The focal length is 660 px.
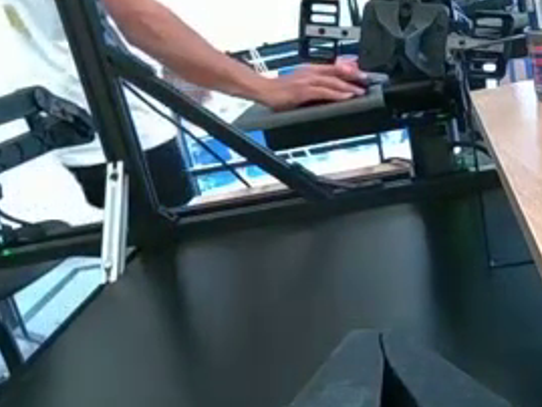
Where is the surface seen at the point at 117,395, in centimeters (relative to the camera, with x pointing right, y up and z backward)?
(-11.1, -14.2, -48.1)

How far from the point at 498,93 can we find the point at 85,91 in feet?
1.540

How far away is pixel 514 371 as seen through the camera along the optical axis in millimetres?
389

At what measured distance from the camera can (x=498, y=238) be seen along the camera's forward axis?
0.580 meters

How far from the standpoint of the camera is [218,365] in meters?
0.490

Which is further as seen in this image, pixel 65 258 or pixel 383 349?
pixel 65 258

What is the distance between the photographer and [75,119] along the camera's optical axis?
2.545ft

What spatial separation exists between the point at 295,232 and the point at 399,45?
0.919 feet

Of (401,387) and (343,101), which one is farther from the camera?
(343,101)

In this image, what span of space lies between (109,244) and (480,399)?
0.703 m

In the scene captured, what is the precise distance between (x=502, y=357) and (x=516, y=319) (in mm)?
48

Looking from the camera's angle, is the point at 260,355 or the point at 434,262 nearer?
the point at 260,355

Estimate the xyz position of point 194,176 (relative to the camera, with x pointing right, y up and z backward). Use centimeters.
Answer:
(-9.2, 3.2, -82.4)

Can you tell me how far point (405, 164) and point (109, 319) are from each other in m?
0.383

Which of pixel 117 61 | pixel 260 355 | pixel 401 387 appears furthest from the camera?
pixel 117 61

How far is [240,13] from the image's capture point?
3.144 m

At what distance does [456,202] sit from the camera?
2.273ft

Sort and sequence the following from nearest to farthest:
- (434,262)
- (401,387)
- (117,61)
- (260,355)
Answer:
1. (401,387)
2. (260,355)
3. (434,262)
4. (117,61)

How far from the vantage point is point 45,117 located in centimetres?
77.2

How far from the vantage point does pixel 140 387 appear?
1.594ft

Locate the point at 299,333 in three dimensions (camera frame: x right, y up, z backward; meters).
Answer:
(0.023, -0.101, -0.503)

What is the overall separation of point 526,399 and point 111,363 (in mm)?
326

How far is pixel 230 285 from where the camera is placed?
24.88 inches
